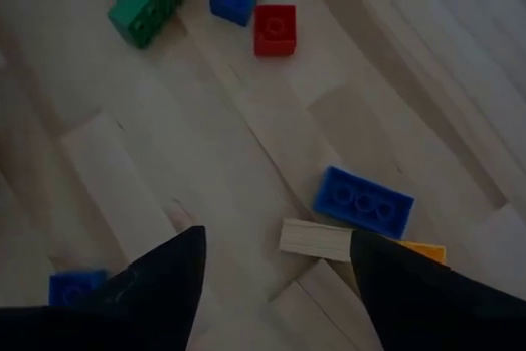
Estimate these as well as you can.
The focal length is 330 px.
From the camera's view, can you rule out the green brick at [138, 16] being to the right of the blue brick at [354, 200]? yes
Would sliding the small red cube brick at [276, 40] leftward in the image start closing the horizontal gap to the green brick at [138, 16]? yes
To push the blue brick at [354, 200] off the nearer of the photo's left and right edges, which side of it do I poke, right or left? left
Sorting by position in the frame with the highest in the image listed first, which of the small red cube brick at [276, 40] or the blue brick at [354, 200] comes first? the small red cube brick
